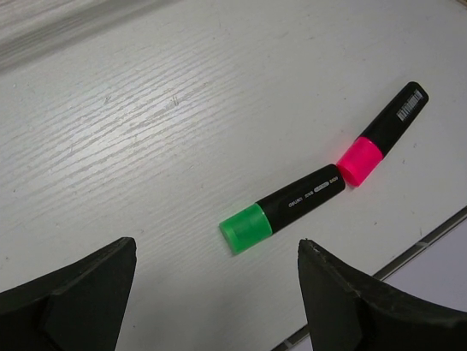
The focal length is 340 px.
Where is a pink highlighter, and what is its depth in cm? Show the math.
Pixel: (384, 133)
Endpoints: (371, 123), (394, 143)
Size in the image = √((394 - 371)² + (143 - 123)²) = 30 px
Real size ≈ 2.6 cm
Depth = focal length × real size / size in the image = 340 × 2.6 / 30 = 29.5 cm
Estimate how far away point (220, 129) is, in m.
0.256
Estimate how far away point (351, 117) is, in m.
0.281
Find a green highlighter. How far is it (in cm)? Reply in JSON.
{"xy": [281, 210], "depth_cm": 25.1}
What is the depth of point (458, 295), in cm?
30.4
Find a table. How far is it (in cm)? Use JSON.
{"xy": [88, 129], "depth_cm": 23.5}
